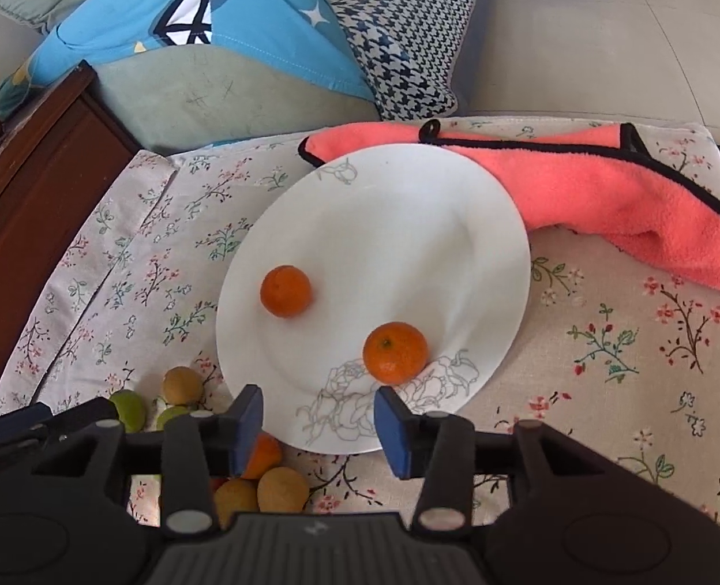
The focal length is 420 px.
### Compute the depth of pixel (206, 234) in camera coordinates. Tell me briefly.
Estimated at 14.8 in.

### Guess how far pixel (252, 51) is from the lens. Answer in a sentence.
Its depth is about 13.1 in.

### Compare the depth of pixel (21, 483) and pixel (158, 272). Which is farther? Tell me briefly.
pixel (158, 272)

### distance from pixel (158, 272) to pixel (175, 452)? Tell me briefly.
Estimated: 13.3 in.

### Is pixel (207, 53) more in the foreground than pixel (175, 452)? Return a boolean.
False

